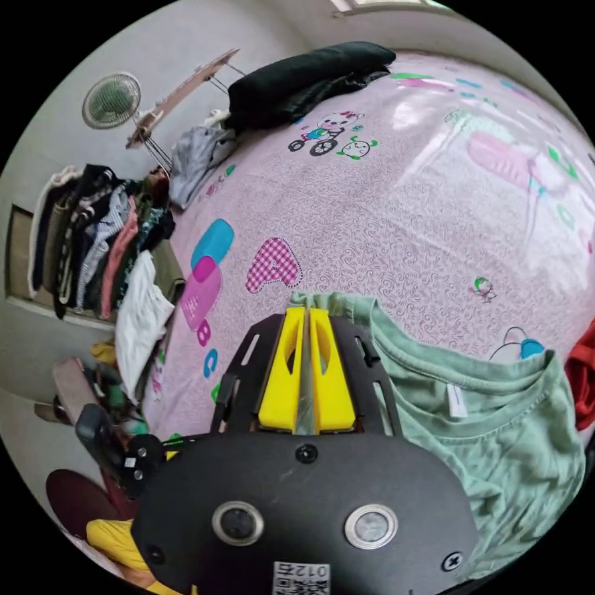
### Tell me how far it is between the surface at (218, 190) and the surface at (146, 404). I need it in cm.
Close to 88.8cm.

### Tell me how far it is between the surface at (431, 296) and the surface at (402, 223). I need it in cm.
Close to 12.3cm.

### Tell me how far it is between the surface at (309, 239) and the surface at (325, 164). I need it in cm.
Close to 21.9cm.

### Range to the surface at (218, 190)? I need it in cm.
Close to 63.4cm.

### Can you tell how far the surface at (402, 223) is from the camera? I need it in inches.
Estimated at 10.1in.

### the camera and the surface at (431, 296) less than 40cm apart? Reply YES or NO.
YES

